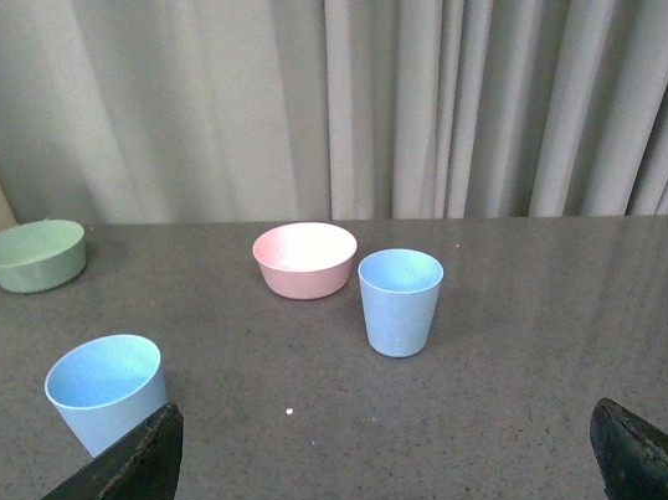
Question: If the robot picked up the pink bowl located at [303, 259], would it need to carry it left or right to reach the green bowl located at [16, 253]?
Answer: Left

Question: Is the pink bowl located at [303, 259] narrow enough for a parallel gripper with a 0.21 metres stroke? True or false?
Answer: True

